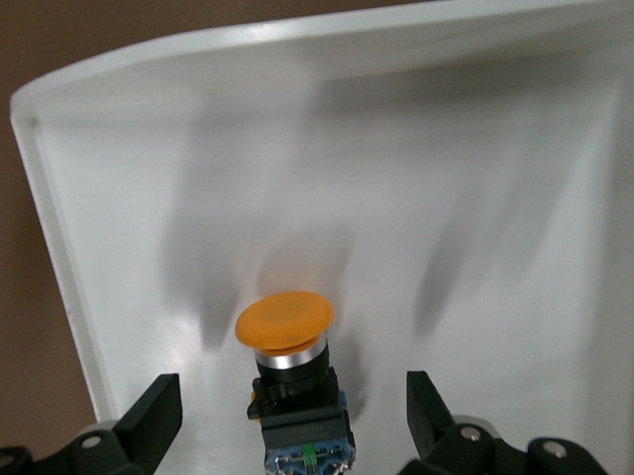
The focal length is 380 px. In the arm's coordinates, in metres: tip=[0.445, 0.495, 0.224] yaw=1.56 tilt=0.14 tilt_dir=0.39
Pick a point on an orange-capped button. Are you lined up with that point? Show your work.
Orange-capped button: pixel (287, 345)
Where the gripper would land: (294, 378)
Gap right in the picture: about -0.001 m
Gap up in the picture: about 0.029 m
Picture right, in the arm's axes = (cos(yaw), sin(yaw)) = (cos(1.56), sin(1.56)) = (0.011, 1.000)
Picture up, in the arm's axes = (-sin(yaw), cos(yaw)) = (-1.000, 0.011)
Move = gap right * picture right + gap up * picture up = -0.001 * (0.011, 1.000) + 0.029 * (-1.000, 0.011) = (-0.029, -0.001) m
Target = tip + move = (0.445, 0.495) + (-0.029, -0.001) = (0.416, 0.494) m
Length of the move = sqrt((-0.029)^2 + (-0.001)^2) = 0.029 m
Lined up (within 0.02 m)? 0.029 >= 0.02, so no
